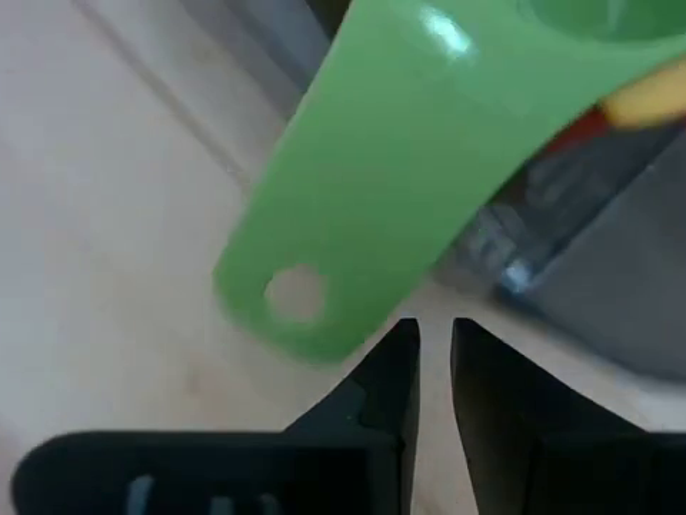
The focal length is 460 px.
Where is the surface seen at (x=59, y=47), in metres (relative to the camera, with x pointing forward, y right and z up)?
(0.141, -0.081, 0.060)

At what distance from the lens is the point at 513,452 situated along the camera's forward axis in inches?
2.54

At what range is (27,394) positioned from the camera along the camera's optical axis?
0.133 meters

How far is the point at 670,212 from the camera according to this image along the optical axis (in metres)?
0.134

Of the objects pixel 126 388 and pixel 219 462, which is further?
pixel 126 388

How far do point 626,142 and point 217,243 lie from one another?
0.420 feet

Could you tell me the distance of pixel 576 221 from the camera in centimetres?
13.5

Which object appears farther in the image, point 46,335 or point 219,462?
point 46,335

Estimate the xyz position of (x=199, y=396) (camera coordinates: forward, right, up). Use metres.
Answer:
(0.134, -0.040, -0.039)

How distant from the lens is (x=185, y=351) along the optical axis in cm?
13.4

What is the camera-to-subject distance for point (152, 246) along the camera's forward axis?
0.448ft

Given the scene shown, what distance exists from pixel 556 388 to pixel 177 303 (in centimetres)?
10.4

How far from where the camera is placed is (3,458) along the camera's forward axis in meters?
0.131

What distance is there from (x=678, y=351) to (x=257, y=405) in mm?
128

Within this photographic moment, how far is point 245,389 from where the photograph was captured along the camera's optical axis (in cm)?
13.4

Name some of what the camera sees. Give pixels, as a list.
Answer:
- green measuring cup (402, 186)

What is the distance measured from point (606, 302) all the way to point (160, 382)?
0.434ft
